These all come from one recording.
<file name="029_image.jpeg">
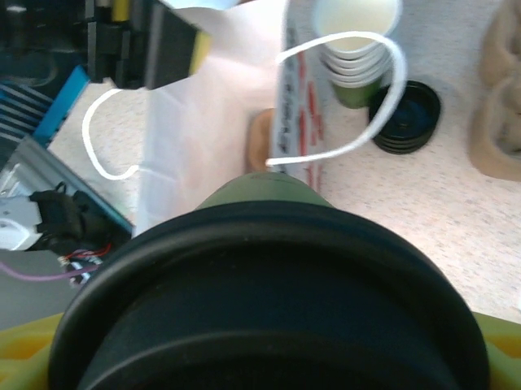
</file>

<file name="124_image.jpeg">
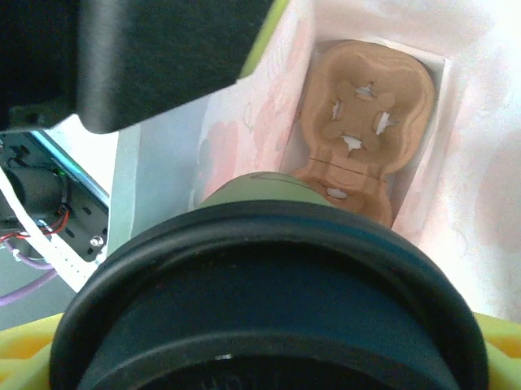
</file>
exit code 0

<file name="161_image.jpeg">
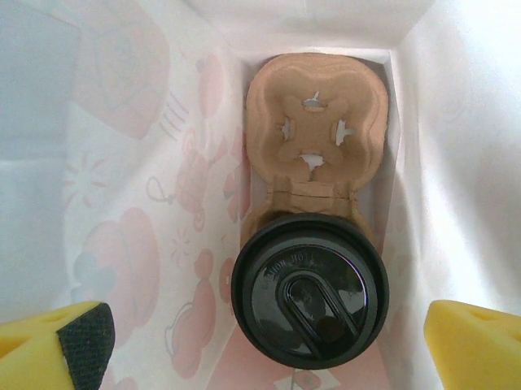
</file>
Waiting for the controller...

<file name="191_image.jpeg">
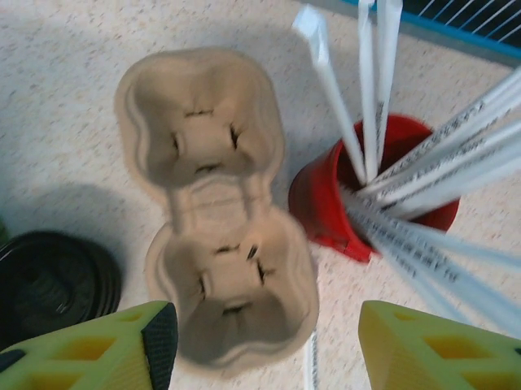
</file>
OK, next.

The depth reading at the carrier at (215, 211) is 20.4 centimeters.
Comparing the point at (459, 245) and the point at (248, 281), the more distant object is the point at (248, 281).
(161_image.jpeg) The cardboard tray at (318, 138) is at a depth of 26.7 centimeters.
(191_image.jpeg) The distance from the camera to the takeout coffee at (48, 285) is 23.6 centimeters.
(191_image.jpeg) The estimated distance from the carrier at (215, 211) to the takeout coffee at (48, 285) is 14.5 centimeters.
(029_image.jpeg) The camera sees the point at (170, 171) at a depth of 29.5 centimeters.
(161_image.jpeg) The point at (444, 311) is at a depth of 8.3 centimeters.
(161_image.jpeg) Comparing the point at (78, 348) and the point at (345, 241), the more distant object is the point at (345, 241).
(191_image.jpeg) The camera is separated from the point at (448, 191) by 21.2 centimeters.
